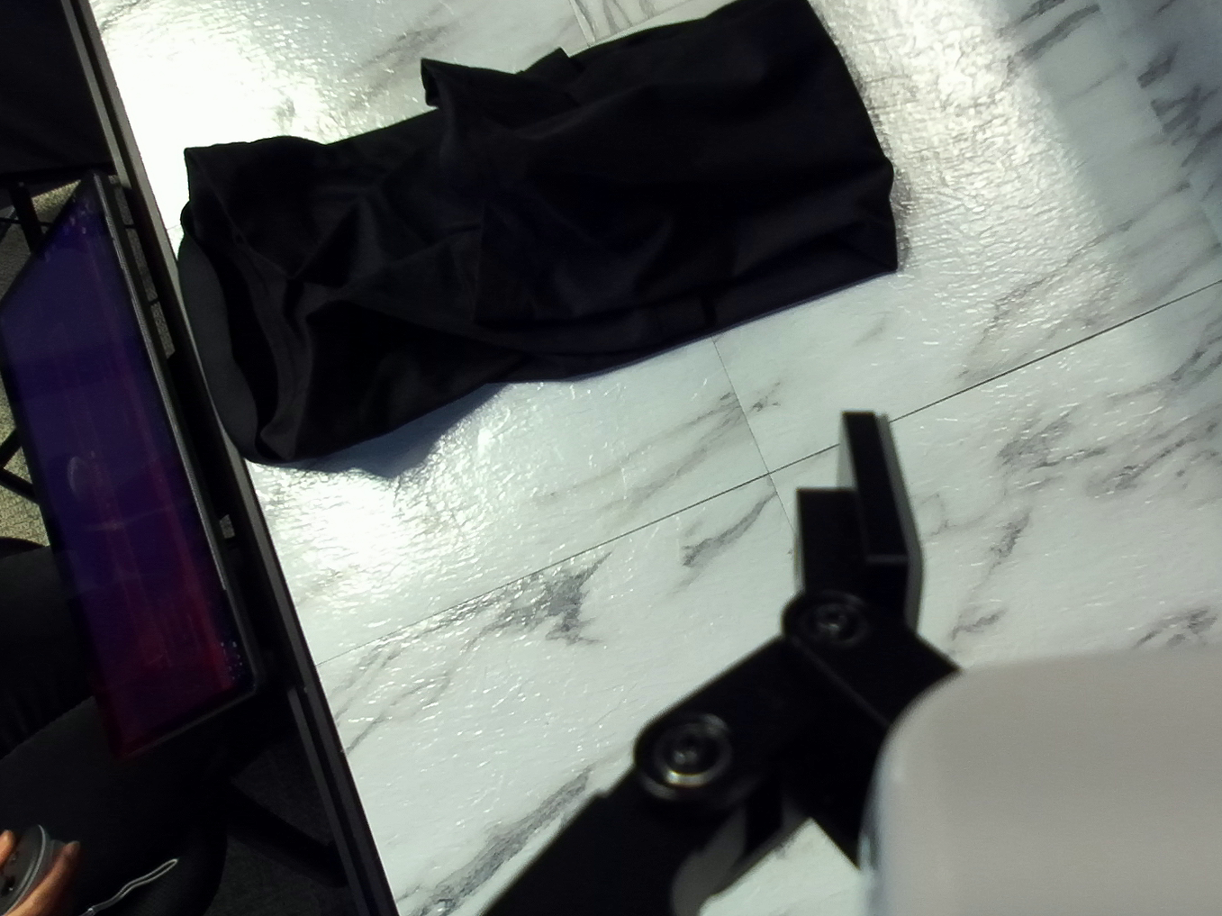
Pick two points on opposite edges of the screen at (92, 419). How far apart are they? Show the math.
True span ≈ 33.6 cm
Endpoints: (41, 252), (187, 723)
Span in the image = √((187 − 41)² + (723 − 252)²) = 493 px
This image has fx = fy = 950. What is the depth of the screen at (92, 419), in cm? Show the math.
Distance from the camera = focal length × true span / span in the image = 950 × 33.6 / 493 = 64.7 cm
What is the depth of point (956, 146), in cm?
59.4
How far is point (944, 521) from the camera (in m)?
0.568
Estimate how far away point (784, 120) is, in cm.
56.3
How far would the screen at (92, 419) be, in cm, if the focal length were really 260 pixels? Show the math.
Distance from the camera = focal length × true span / span in the image = 260 × 33.6 / 493 = 17.7 cm
